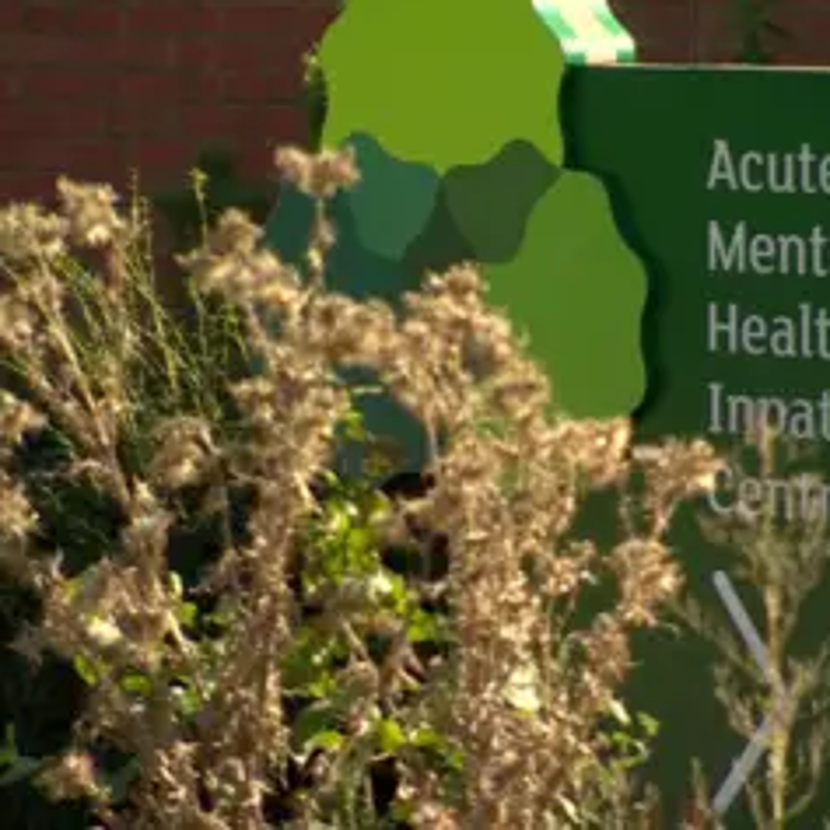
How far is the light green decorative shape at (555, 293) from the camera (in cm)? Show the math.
Edge pixels: (535, 203), (637, 407)
Real span ~ 36.2 cm
Span in pixels = sqrt((637 - 535)**2 + (407 - 203)**2) = 228 px
Focal length ~ 7150 px
Distance from the camera = focal length * real span / span in pixels = 7150 * 36.2 / 228 = 1135.2 cm
